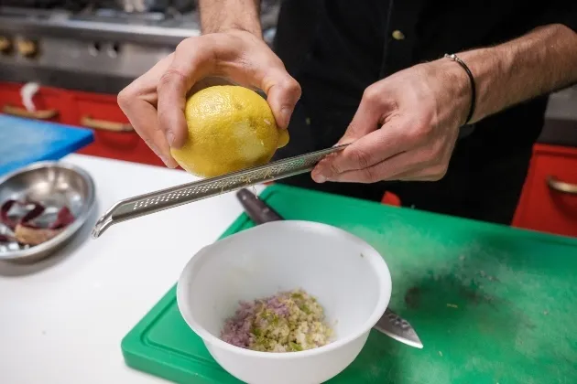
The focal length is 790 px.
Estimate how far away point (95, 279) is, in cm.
77.8
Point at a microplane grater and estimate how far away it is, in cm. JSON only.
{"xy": [208, 188], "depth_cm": 61.4}
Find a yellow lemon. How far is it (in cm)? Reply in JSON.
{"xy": [228, 132], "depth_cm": 63.4}
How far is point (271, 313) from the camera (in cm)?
69.2
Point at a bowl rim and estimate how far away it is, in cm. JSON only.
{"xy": [308, 353], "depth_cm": 59.4}
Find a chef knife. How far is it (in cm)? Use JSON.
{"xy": [383, 324], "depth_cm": 70.8}
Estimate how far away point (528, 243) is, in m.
0.820
